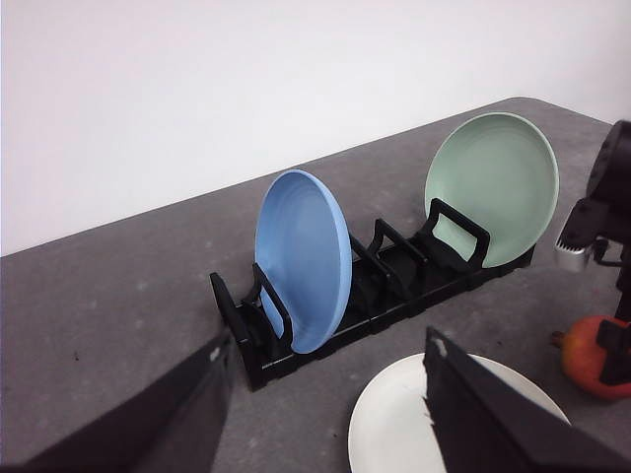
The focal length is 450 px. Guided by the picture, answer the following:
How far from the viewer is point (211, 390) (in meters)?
0.103

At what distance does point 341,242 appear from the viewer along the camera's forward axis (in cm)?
40.6

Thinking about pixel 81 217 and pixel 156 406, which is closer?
pixel 156 406

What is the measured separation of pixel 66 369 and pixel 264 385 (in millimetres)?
236

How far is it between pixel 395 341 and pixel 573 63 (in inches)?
38.41

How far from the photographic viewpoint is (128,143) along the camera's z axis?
2.336 ft

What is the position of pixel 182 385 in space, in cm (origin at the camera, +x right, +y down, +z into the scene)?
(-3.0, 3.1, 9.3)

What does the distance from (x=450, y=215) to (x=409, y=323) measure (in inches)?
6.25

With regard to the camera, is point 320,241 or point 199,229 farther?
point 199,229

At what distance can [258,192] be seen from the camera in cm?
81.1

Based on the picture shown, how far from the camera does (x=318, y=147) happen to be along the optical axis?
89.2cm

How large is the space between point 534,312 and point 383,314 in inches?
7.33

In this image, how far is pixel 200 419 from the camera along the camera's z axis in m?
0.098

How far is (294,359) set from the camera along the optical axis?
1.598ft

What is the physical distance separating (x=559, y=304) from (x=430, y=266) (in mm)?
160

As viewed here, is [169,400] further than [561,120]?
No

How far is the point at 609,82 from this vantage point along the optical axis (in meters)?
1.242

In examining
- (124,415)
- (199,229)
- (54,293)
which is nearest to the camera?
(124,415)

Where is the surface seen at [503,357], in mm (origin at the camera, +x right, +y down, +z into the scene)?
(192, 134, 495)

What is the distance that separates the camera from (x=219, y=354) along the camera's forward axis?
109mm

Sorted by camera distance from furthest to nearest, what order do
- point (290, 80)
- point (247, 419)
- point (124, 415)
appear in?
1. point (290, 80)
2. point (247, 419)
3. point (124, 415)

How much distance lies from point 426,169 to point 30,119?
2.088 ft

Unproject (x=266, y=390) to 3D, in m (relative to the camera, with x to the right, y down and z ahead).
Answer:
(-0.066, 0.165, 0.479)
